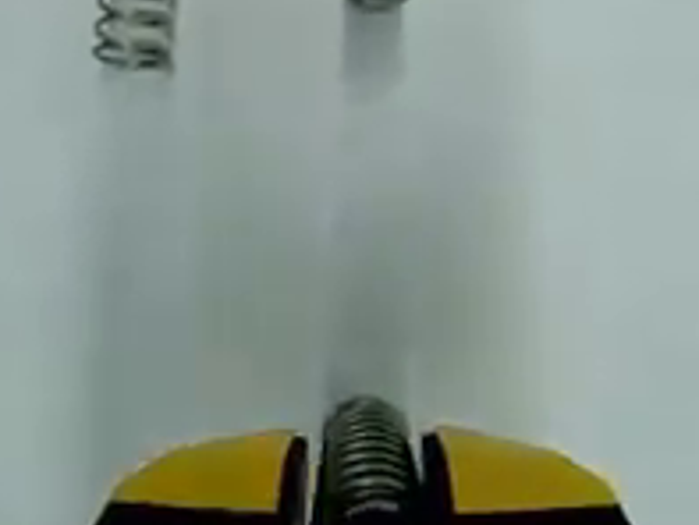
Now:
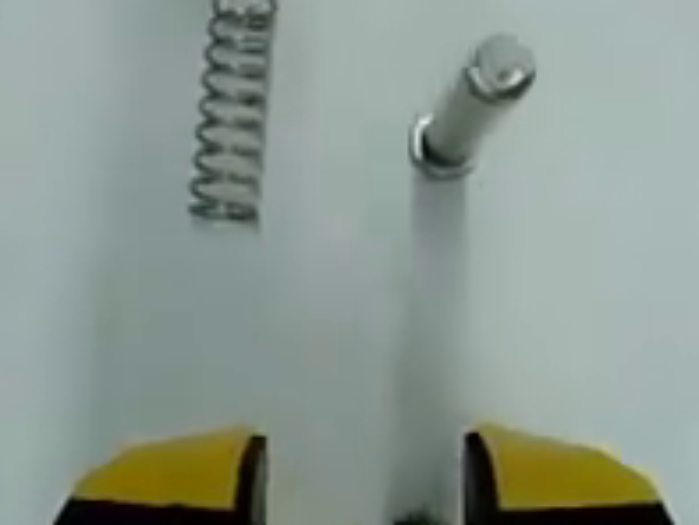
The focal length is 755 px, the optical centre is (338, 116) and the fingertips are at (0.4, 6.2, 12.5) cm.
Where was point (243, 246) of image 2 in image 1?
[157, 96]
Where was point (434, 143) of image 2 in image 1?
out of view
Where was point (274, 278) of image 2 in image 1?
[194, 133]
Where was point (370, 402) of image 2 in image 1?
[303, 273]
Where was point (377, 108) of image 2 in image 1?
out of view
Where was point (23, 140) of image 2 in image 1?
out of view
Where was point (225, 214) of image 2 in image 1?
[135, 59]
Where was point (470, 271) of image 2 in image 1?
[408, 113]
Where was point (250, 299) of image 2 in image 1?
[168, 159]
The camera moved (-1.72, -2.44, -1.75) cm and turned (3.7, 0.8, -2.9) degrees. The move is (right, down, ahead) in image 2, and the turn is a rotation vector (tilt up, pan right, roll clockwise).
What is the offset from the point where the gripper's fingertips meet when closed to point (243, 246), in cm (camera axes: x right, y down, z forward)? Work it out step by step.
In image 1: (157, 96)
Lens distortion: small
With the camera's turn undone = (157, 96) rotated by (-3.7, -0.8, 2.9) degrees = (146, 135)
Parallax in y = 135 − 246 = -111 px
Pixels from centre = 135 − 116 = 19 px
Depth = (focal length × move down − pixels from centre × move ahead) ÷ parallax = (755 × (-2.44) − 19 × (-1.75)) ÷ (-111) = (-1842.2 − (-33.25)) ÷ (-111) = -1808.95 ÷ (-111) = 16.3 cm
Right of the camera = (x − centre x) × depth ÷ focal length = (243 − 338) × 16.3 ÷ 755 = -2.1 cm
Down from the camera = (y − centre y) × depth ÷ focal length = (246 − 116) × 16.3 ÷ 755 = 2.8 cm
From the fingertips = (right, down, depth) − fingertips = (-2.1, 2.8, 16.3) − (0.4, 6.2, 12.5) = (-2.5, -3.4, 3.8) cm
Would closing now pinch that exact spot? no
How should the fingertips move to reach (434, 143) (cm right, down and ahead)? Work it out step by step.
In image 1: out of view, so can't triangulate
Estimated depth ≈ 15.8 cm
Right of the camera = (x − centre x) × depth ÷ focal length = (434 − 338) × 15.8 ÷ 755 = 2.0 cm
Down from the camera = (y − centre y) × depth ÷ focal length = (143 − 116) × 15.8 ÷ 755 = 0.6 cm
From the fingertips = (right, down, depth) − fingertips = (2.0, 0.6, 15.8) − (0.4, 6.2, 12.5) = (1.6, -5.6, 3.3) cm
Would closing now pinch that exact spot? no
